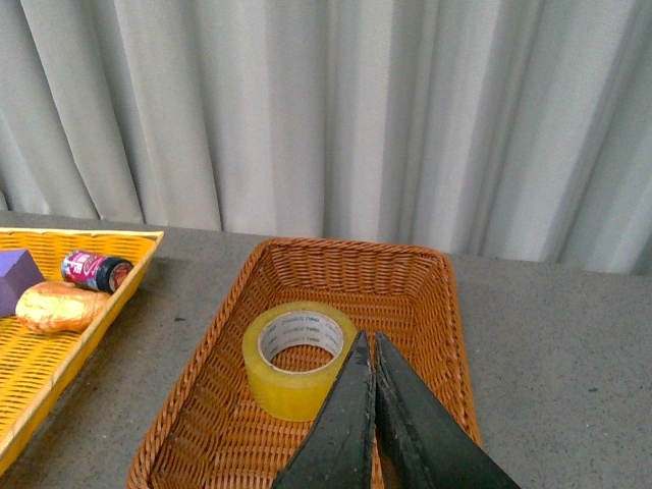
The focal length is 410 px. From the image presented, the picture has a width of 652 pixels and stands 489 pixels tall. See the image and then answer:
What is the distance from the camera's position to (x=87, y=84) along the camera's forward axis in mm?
561

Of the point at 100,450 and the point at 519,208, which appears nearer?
the point at 100,450

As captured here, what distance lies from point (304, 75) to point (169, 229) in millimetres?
347

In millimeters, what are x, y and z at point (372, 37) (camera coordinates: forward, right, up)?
(491, 56, 259)

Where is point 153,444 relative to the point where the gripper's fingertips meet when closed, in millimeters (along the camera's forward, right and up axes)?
(189, -132, -118)

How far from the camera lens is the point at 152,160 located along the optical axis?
61.2 cm

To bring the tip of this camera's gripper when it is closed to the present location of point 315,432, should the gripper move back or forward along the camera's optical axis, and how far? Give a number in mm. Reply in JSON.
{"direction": "back", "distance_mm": 34}

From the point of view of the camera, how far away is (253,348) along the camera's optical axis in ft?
1.228

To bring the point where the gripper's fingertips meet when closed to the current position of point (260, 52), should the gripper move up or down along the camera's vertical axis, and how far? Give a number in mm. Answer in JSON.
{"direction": "up", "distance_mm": 271}

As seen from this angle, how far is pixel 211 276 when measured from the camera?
0.576 meters

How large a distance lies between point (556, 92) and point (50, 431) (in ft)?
2.192

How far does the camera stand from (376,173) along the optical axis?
0.583m

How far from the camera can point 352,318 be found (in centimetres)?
48.5

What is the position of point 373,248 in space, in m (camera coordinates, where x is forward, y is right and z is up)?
(0.515, 0.059, 0.002)

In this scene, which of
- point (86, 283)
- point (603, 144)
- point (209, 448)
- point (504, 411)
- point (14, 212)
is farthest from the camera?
point (14, 212)

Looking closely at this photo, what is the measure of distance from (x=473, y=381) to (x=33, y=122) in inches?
27.75

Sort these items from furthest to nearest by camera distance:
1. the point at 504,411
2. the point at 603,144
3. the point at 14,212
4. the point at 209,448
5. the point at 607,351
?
the point at 14,212 → the point at 603,144 → the point at 607,351 → the point at 504,411 → the point at 209,448

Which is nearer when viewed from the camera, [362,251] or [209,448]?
[209,448]

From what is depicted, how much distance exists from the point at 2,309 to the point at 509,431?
58.0 centimetres

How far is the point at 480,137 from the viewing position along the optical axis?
54.3 cm

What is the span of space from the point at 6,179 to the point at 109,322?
465mm

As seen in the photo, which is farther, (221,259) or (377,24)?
(221,259)

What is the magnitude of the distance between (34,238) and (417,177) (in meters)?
0.565

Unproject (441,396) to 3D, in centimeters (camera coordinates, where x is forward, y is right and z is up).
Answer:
(35.0, 10.0, -12.8)

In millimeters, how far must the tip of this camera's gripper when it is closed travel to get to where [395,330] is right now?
379

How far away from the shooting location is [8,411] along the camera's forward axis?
1.265ft

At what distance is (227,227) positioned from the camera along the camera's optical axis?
0.695 m
